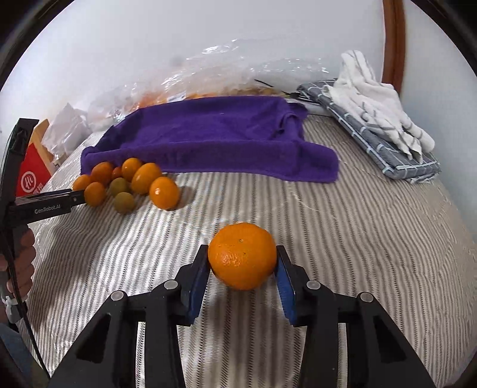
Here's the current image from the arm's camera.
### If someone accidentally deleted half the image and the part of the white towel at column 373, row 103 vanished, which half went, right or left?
right

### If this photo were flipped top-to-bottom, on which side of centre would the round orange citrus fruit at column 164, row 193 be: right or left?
left

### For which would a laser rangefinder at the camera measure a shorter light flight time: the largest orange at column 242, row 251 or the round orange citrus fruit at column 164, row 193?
the largest orange

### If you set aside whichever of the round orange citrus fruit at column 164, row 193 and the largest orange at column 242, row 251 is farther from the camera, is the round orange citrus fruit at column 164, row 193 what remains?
no

